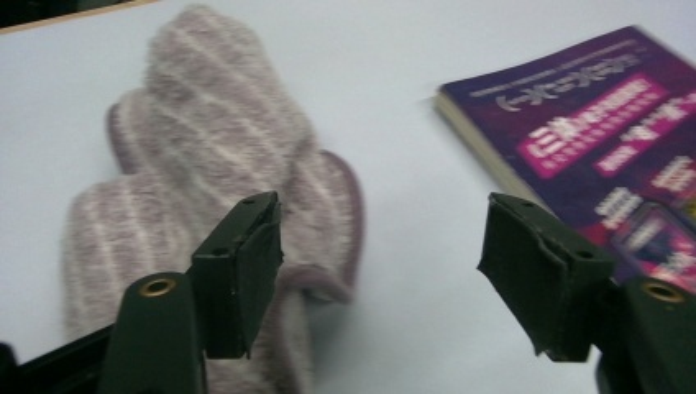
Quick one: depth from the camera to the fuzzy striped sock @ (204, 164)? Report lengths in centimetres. 14.7 centimetres.
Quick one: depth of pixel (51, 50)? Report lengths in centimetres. 25.7 centimetres.
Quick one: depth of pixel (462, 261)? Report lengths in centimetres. 18.0 centimetres.
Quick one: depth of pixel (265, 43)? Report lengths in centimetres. 26.6 centimetres.
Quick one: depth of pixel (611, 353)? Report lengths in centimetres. 6.6 centimetres.
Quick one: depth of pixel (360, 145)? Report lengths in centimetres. 21.7 centimetres.
